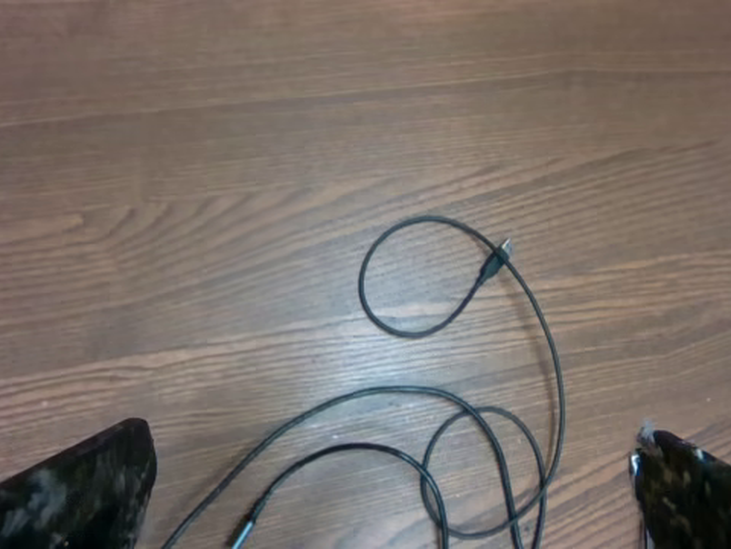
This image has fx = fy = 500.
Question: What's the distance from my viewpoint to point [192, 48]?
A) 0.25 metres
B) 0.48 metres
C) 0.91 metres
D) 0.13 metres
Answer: B)

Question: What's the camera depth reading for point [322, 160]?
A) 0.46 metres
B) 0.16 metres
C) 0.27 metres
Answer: A)

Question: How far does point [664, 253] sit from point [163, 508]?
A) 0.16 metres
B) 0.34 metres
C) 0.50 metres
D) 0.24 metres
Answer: C)

